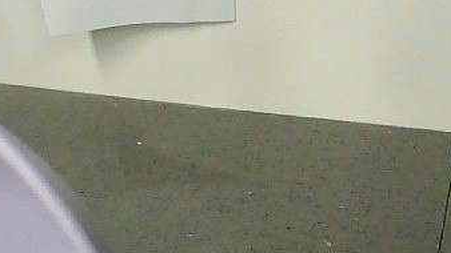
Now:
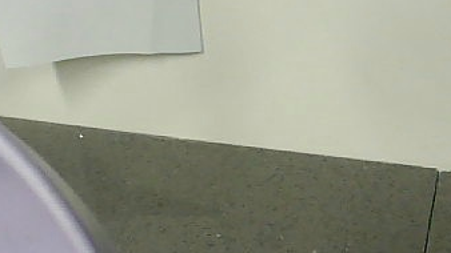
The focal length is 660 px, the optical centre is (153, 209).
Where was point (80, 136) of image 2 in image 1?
[115, 105]
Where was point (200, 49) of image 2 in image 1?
[234, 18]
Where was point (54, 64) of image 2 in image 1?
[90, 33]
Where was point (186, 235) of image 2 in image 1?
[219, 192]
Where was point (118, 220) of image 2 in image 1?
[154, 179]
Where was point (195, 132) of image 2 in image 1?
[225, 100]
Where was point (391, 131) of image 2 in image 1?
[415, 96]
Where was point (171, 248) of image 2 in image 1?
[205, 204]
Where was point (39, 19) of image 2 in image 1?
out of view
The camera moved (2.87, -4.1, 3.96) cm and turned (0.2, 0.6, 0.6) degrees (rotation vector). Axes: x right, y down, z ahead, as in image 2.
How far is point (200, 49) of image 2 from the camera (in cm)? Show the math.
Same point in image 1: (234, 18)
Lens distortion: small
Corrected for the turn = (234, 18) rotated by (-0.2, -0.6, -0.6) degrees = (225, 20)
Disparity in y = 20 - 49 = -29 px
Pixels from centre = 20 - 209 = -189 px
Depth = (focal length · move down - pixels from centre · move ahead) / disparity = (660 · (-4.1) - (-189) · 3.96) / (-29) = (-2706 - (-748.44)) / (-29) = -1957.56 / (-29) = 67.5 cm
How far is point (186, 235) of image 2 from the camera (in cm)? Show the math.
Same point in image 1: (219, 192)
Lens distortion: small
Corrected for the turn = (219, 192) rotated by (-0.2, -0.6, -0.6) degrees = (212, 194)
Disparity in y = 194 - 235 = -41 px
Pixels from centre = 194 - 209 = -15 px
Depth = (focal length · move down - pixels from centre · move ahead) / disparity = (660 · (-4.1) - (-15) · 3.96) / (-41) = (-2706 - (-59.4)) / (-41) = -2646.6 / (-41) = 64.6 cm
